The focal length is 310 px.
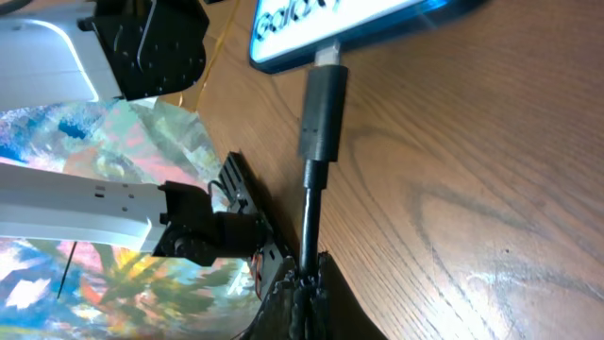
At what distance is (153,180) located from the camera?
0.98 metres

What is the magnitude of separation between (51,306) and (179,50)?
1.29 meters

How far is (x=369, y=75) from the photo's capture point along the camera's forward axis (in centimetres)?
36.5

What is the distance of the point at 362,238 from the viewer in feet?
1.07

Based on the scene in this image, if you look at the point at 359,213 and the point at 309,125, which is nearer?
the point at 309,125

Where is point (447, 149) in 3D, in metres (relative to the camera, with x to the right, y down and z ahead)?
(0.132, -0.017, 0.272)

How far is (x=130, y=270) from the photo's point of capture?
1135 mm

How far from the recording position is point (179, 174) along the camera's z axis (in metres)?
1.00

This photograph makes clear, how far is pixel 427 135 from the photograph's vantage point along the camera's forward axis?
0.29 metres

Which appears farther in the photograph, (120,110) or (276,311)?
(120,110)

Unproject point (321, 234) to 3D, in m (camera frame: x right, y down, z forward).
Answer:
(0.027, 0.081, 0.377)

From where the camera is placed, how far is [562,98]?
0.21m

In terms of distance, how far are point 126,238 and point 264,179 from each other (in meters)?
0.23

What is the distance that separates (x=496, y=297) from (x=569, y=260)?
0.05 metres

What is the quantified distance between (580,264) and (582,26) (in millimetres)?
163

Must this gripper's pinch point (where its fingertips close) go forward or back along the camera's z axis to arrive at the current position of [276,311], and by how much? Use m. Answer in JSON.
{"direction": "back", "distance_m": 0.030}

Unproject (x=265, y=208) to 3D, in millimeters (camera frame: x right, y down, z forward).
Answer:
(-52, 61, 474)

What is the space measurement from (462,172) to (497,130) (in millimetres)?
42

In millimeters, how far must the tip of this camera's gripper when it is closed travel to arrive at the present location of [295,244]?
324

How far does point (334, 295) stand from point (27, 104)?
9.54 inches

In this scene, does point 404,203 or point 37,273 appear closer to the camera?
point 404,203

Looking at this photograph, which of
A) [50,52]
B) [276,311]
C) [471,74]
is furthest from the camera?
[471,74]

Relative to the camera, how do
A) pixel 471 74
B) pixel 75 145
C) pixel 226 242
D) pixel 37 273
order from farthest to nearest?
pixel 37 273
pixel 75 145
pixel 226 242
pixel 471 74

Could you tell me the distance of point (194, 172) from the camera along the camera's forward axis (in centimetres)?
101.9

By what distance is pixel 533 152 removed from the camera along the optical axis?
22.1 centimetres

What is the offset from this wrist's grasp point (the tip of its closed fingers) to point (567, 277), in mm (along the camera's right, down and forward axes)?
(171, 34, 99)

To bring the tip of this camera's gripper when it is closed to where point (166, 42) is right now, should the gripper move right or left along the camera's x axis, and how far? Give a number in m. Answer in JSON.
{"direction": "left", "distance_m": 0.089}
